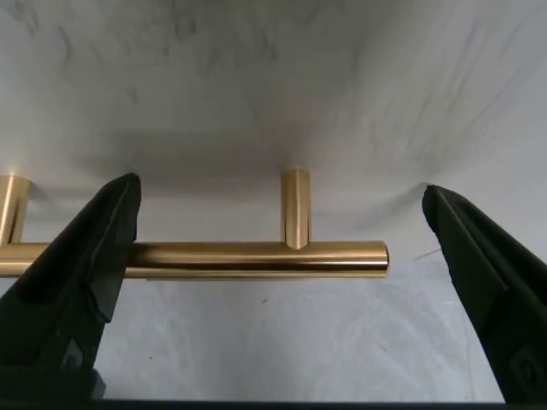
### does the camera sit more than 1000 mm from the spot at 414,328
No

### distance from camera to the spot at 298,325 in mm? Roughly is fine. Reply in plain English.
Approximately 505 mm.

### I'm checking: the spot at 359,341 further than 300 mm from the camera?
Yes

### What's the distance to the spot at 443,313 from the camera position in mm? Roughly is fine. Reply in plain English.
Approximately 504 mm.

